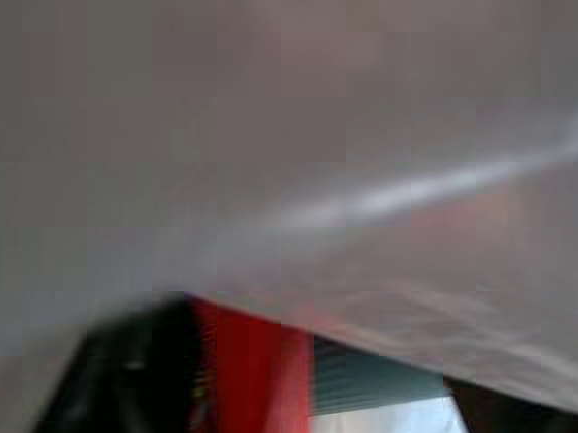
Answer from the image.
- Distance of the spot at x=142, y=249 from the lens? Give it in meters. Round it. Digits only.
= 0.10
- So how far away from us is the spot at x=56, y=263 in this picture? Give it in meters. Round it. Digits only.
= 0.10
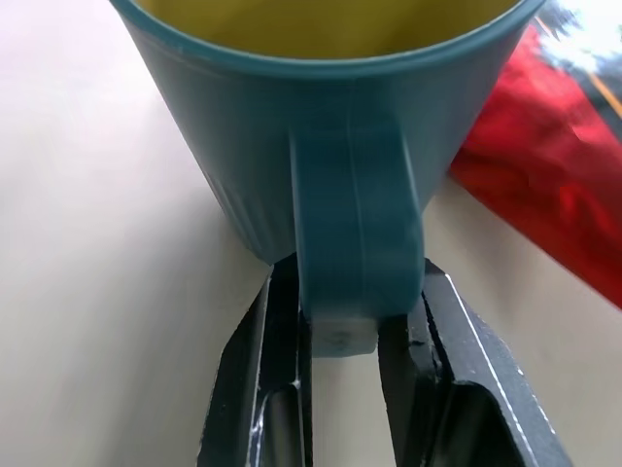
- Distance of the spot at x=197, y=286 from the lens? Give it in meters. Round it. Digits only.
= 0.14
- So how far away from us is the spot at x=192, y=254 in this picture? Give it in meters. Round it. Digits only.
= 0.14
